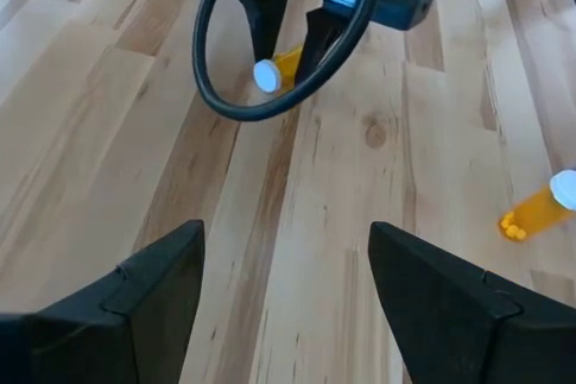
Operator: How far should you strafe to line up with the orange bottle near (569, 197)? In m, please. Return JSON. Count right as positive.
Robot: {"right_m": 0.181}
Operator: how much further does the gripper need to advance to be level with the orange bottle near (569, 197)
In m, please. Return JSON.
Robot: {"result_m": 0.120}
